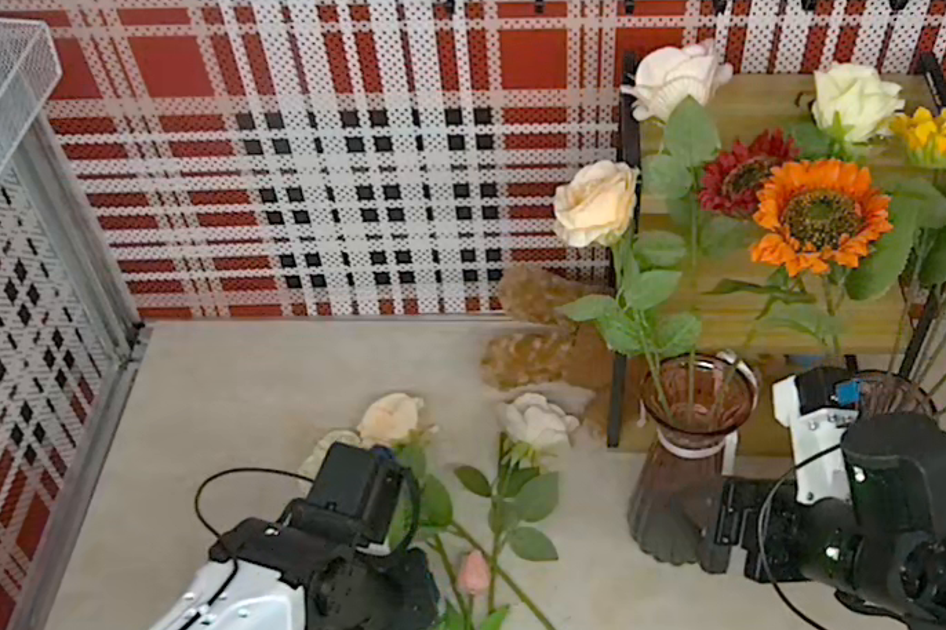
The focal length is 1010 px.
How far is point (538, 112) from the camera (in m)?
1.07
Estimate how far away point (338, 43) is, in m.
1.00
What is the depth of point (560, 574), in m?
1.02
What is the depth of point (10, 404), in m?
1.05
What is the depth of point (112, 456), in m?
1.13
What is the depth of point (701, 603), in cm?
100.8
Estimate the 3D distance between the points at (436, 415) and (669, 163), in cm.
44.3
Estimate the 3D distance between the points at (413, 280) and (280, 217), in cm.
17.8
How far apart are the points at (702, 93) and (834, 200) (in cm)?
16.1
